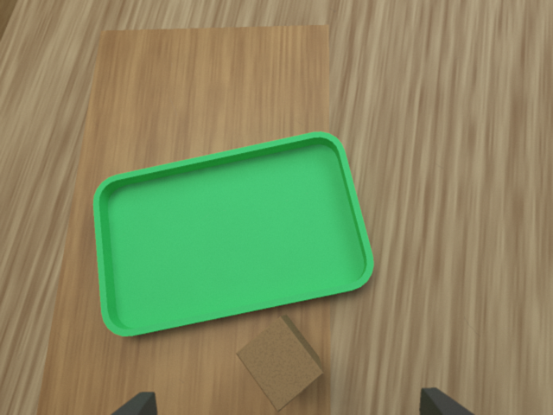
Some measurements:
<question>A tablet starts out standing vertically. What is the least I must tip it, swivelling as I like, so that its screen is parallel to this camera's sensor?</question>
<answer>75 deg</answer>
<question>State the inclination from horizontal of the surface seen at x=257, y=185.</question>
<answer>0 deg</answer>
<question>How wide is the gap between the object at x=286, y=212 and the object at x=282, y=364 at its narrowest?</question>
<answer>8 mm</answer>
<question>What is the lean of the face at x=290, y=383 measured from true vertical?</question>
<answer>90 deg</answer>
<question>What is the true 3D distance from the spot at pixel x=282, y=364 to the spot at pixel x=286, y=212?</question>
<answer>136 mm</answer>
